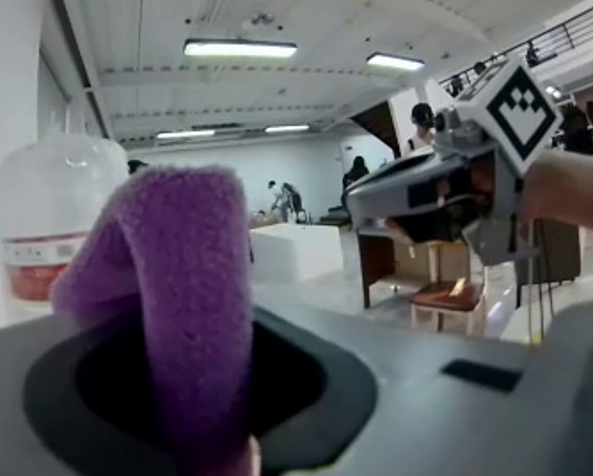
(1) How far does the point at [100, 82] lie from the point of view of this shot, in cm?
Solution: Approx. 200.1 centimetres
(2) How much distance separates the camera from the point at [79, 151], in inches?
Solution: Approx. 12.2 inches
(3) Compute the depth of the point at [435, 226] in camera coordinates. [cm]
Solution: Approx. 27.6 centimetres
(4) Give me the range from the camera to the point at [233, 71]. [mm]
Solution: Approx. 2852 millimetres
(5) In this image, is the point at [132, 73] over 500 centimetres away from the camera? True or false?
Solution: False
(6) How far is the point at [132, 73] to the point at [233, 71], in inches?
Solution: Approx. 50.7 inches
